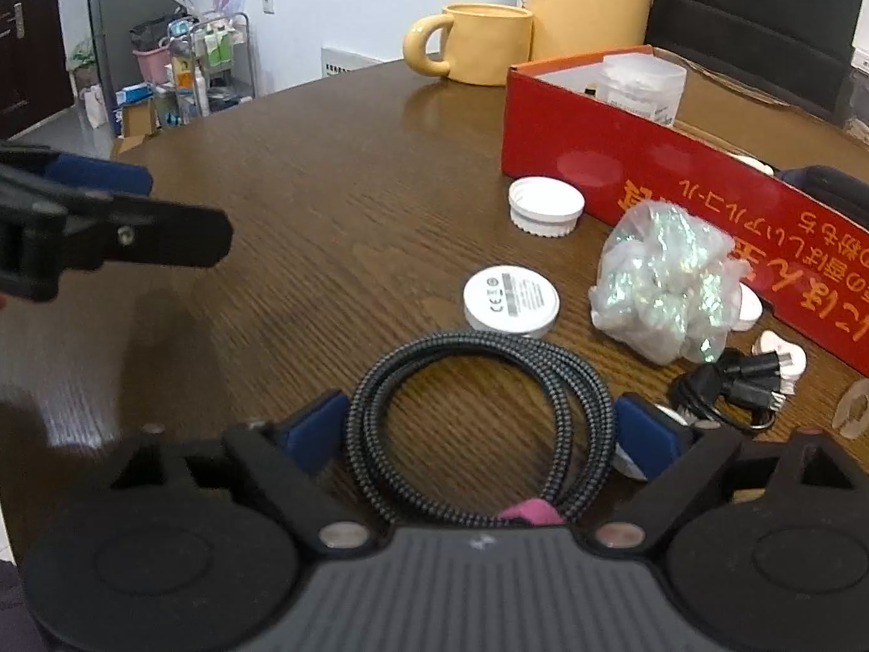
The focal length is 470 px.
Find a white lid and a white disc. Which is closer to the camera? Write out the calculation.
White lid: pixel (546, 205), depth ≈ 24.3 cm
White disc: pixel (511, 300), depth ≈ 19.5 cm
Compare the depths: 19.5 < 24.3
Closer to the camera: white disc
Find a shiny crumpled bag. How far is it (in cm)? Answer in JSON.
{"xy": [666, 292], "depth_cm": 16.0}
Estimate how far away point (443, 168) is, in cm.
30.1
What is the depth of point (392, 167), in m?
0.298
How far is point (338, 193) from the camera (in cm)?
26.9
